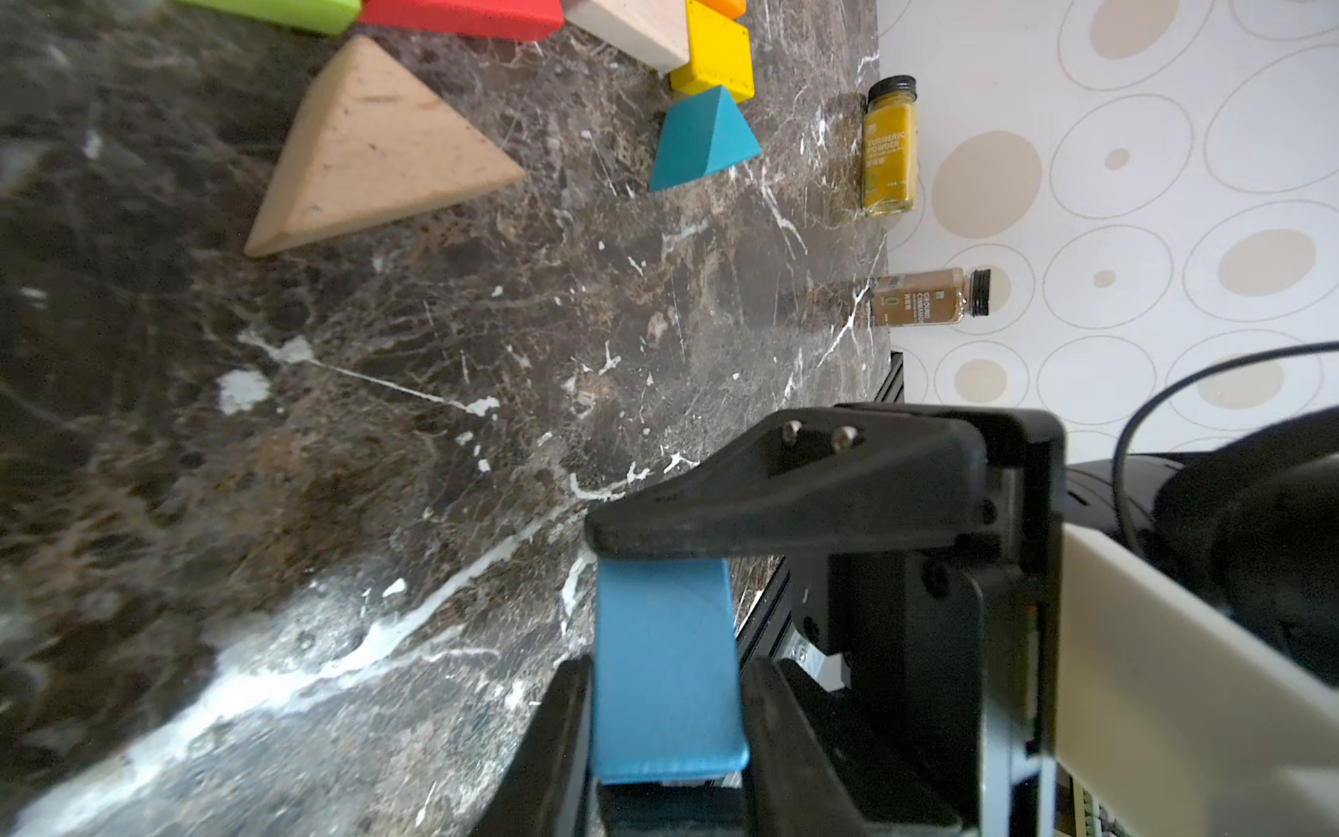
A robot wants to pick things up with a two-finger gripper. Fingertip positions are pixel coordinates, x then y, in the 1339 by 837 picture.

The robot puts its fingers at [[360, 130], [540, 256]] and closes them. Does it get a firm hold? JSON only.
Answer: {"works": false, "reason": "finger_hits_object"}

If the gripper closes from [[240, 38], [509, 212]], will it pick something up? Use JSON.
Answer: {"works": true}

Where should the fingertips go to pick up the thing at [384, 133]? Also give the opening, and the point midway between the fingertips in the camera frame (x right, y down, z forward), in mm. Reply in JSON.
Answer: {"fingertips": [[253, 14], [418, 276]], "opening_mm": 53, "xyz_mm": [-72, -55, 106]}

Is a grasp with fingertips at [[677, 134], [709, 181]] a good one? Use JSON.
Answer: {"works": false, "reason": "finger_hits_object"}

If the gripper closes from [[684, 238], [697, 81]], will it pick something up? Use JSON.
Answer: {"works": true}

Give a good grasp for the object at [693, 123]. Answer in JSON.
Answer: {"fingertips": [[672, 71], [699, 204]]}

